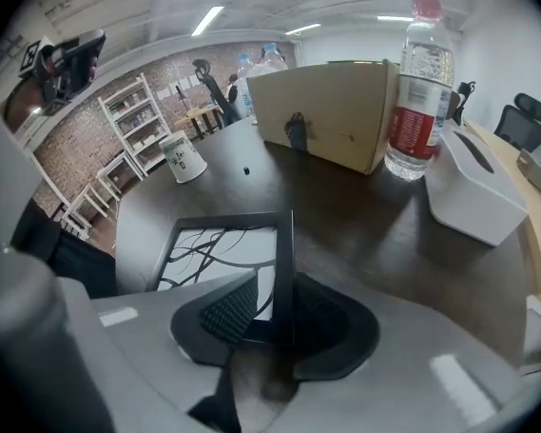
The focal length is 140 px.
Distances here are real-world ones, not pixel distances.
> Tell me the distance between point [392, 274] and point [299, 140].
around 0.216 m
> I need to know: is point [266, 206] over 0.3 m from the camera? Reply YES or NO.
NO
> Give the range difference of point [299, 140] relative to point [320, 221].
around 0.069 m
> I'd like the distance from the camera to point [262, 141].
around 0.300 m
> Is point [381, 246] set back farther from the camera than point [344, 160]? Reply YES or NO.
NO
> How far back from the lens is point [392, 274]?
around 0.091 m
